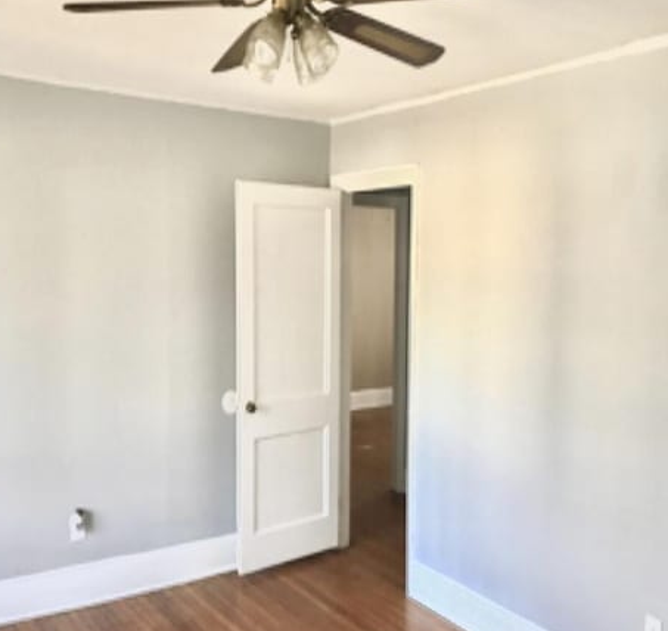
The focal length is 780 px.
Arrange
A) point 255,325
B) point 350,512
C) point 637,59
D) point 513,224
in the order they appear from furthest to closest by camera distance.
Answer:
1. point 350,512
2. point 255,325
3. point 513,224
4. point 637,59

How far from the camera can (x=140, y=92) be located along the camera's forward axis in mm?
3804

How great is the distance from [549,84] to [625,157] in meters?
0.51

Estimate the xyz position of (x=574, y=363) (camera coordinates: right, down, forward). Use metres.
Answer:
(0.94, 0.19, 3.00)

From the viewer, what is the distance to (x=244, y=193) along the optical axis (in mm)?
3969

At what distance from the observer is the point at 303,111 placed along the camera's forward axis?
4.17 meters

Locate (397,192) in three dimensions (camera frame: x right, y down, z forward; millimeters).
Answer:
(430, -828, 5292)

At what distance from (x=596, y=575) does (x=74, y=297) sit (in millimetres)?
2598

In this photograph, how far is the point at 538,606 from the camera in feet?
10.4

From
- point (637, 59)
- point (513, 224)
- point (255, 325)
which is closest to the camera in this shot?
point (637, 59)

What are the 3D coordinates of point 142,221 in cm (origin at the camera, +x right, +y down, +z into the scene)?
(-94, -46, 388)

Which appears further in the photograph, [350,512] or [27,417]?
[350,512]

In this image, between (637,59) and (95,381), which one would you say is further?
(95,381)

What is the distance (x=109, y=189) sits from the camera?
377 centimetres

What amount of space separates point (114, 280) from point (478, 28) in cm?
209

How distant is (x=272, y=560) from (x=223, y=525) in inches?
13.0

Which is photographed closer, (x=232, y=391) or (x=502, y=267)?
(x=502, y=267)

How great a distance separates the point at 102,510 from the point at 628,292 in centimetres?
265

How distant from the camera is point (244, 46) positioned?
202 centimetres

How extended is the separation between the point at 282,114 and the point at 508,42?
1.71 m

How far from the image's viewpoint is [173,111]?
13.0ft

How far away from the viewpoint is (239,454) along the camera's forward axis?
407 cm

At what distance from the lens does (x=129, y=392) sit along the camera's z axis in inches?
152
